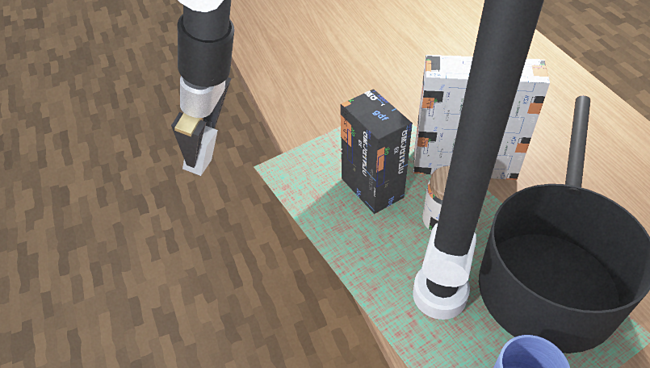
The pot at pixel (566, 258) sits 32.2 in from the camera.
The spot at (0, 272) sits 67.8 in from the camera.
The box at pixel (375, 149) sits 31.0 in from the camera.
